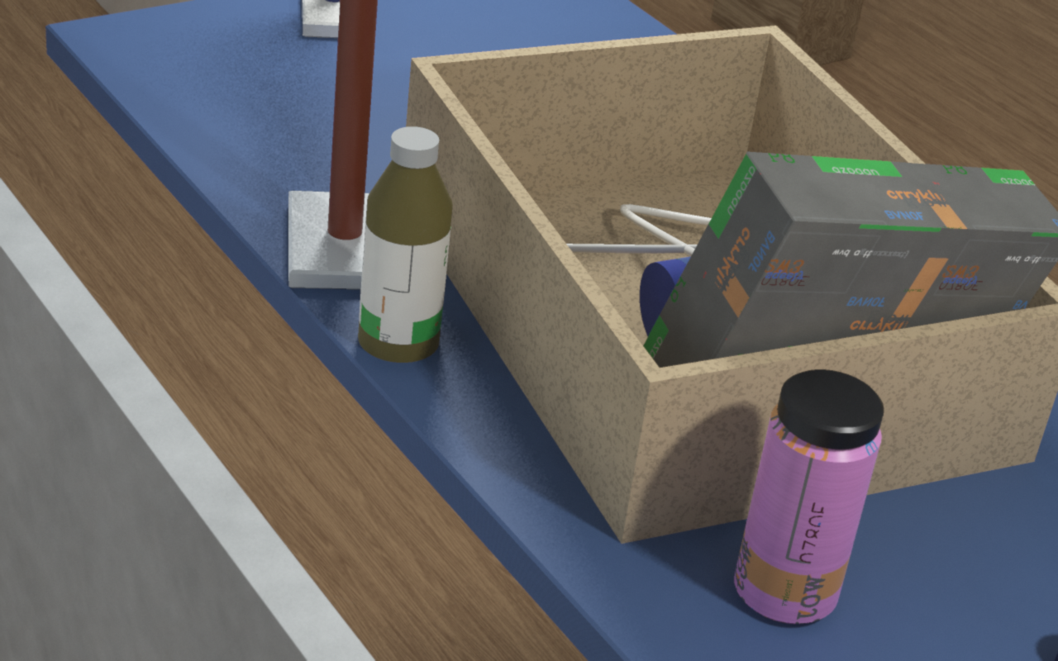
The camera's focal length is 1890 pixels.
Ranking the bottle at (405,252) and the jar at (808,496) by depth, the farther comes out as the bottle.
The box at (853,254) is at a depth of 42.3 in.
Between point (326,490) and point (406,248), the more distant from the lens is point (326,490).
